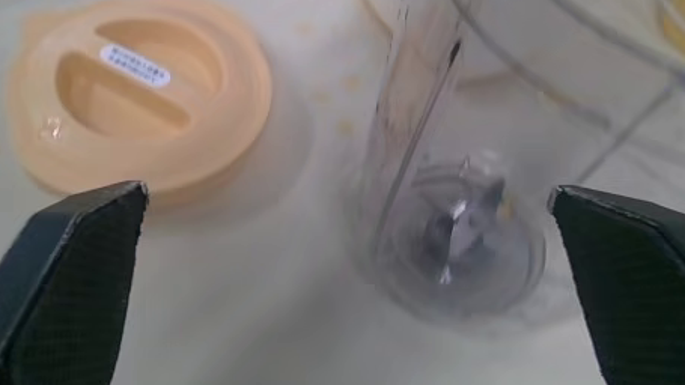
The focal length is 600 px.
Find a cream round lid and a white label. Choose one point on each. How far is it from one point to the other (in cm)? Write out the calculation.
Cream round lid: at (133, 87), depth ≈ 29.0 cm
White label: at (119, 57), depth ≈ 29.5 cm
Gap in the image plane ≈ 1.7 cm
Depth gap = 29.5 - 29.0 = 0.5 cm
Straight-line distance = √(gap in the image plane² + depth gap²) = √(1.7² + 0.5²) = 1.8 cm
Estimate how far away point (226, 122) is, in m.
0.295
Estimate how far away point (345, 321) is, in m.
0.255
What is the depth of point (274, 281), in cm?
26.2
